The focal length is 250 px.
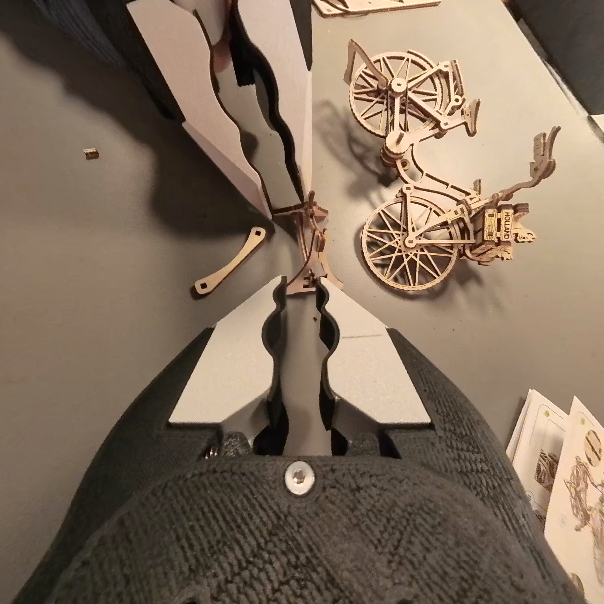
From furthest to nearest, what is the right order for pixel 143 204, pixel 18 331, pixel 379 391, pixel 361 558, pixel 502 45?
pixel 502 45 > pixel 143 204 > pixel 18 331 > pixel 379 391 > pixel 361 558

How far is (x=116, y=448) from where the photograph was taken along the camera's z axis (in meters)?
0.059

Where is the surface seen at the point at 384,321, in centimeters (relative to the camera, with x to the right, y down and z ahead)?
(5.4, 1.3, 16.7)

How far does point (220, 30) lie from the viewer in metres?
0.136

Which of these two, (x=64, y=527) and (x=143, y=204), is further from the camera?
(x=143, y=204)

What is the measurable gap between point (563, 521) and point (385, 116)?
0.873ft

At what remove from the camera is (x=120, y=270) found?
0.139 meters

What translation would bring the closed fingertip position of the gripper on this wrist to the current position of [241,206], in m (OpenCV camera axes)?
(-0.039, -0.049, 0.013)

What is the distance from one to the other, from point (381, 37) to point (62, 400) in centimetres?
38.2

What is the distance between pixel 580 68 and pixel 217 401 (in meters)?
0.596

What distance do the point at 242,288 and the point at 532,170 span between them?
19.1cm

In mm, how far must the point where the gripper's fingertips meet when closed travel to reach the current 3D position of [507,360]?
158

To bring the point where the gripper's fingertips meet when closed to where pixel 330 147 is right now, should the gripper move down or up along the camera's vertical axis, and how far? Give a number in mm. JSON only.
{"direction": "up", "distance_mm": 106}

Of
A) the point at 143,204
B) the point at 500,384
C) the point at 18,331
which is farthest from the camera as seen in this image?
the point at 500,384

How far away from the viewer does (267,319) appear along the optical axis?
0.329 ft

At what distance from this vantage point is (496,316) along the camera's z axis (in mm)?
188

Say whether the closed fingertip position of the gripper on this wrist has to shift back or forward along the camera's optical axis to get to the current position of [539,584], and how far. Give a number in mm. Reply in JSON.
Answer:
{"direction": "back", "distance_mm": 113}

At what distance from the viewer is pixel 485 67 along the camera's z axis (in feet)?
0.901

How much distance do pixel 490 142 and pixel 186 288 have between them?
0.302 metres

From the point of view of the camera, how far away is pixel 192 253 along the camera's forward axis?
15.1 centimetres

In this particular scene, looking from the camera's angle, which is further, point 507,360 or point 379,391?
point 507,360

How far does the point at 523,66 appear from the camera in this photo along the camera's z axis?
0.293m

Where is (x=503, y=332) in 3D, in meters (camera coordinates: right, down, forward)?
(0.147, 0.023, 0.185)

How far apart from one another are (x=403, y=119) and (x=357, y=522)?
0.239 meters

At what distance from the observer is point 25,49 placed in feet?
0.531

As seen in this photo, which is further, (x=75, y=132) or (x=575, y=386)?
(x=575, y=386)

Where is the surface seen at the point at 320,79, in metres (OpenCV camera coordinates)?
(0.015, -0.188, 0.214)
